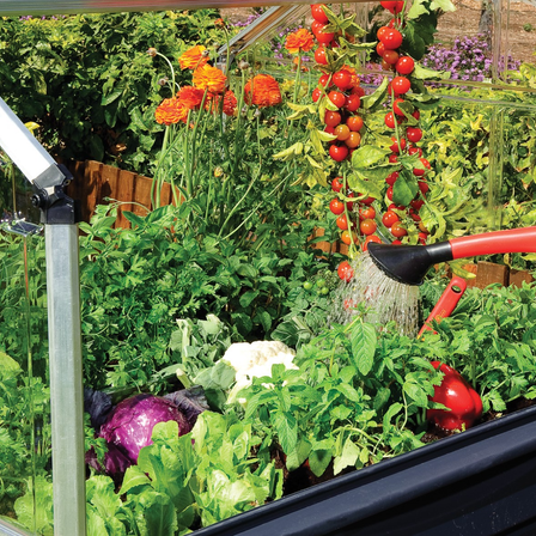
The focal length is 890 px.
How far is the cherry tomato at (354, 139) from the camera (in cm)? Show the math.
Endpoints: (353, 130), (353, 150)
Actual size: about 4.6 cm
Apparent size = 150 - 130 = 20 px
Depth = focal length * actual size / apparent size = 890 * 4.6 / 20 = 204.7 cm
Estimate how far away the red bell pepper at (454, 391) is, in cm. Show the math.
Endpoints: (445, 364), (445, 430)
Actual size: about 13.5 cm
Apparent size = 430 - 364 = 66 px
Depth = focal length * actual size / apparent size = 890 * 13.5 / 66 = 182.0 cm
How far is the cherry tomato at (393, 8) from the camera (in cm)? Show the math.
Endpoints: (380, 3), (404, 3)
Actual size: about 5.8 cm
Apparent size = 404 - 380 = 24 px
Depth = focal length * actual size / apparent size = 890 * 5.8 / 24 = 215.1 cm
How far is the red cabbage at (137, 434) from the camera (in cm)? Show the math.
Endpoints: (105, 471), (185, 417)
Actual size: about 19.0 cm
Apparent size = sqrt((185 - 105)^2 + (471 - 417)^2) = 97 px
Depth = focal length * actual size / apparent size = 890 * 19.0 / 97 = 174.3 cm
